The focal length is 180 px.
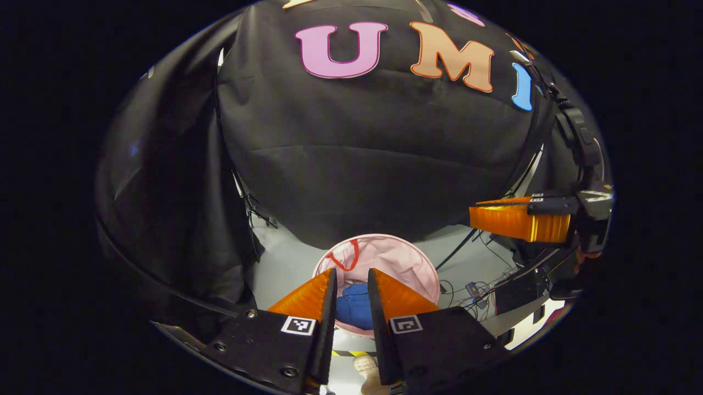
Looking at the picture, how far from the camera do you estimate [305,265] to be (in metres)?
0.829

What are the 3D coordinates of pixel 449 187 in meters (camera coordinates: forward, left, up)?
(0.630, -0.397, 0.062)

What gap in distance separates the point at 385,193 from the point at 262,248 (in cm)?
72.5

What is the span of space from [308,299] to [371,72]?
0.623 metres

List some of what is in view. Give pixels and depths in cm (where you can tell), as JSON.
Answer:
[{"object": "round pink fabric hamper", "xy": [395, 258], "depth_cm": 56.5}, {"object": "crumpled blue garment", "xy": [355, 307]}]

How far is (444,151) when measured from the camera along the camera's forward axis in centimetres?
54.5

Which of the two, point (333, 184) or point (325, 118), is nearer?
point (325, 118)

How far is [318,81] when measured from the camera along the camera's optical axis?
438 millimetres

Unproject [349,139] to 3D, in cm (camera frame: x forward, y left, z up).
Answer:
(54.0, 0.8, 22.9)

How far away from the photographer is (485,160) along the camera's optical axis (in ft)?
1.740

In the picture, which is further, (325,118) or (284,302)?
(325,118)

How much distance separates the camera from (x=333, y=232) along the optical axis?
2.674 feet

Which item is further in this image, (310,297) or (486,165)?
(486,165)

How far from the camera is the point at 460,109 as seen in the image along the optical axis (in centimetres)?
44.7

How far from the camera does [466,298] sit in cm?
66.9

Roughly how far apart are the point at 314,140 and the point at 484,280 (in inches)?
48.00

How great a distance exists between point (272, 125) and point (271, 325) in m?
0.631

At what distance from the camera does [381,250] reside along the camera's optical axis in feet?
1.910
